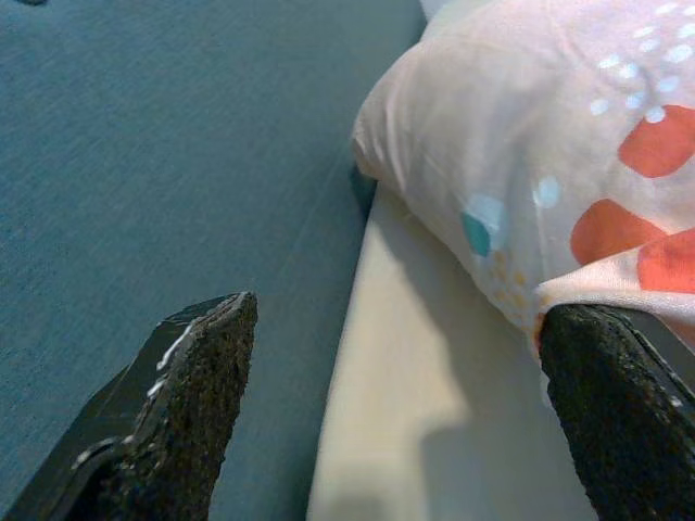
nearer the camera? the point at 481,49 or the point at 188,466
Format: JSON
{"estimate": "point at 188,466"}
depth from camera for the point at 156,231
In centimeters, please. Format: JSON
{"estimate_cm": 21.0}
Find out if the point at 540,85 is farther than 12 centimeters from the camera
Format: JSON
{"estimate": true}
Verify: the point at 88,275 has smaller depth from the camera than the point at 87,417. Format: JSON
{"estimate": false}
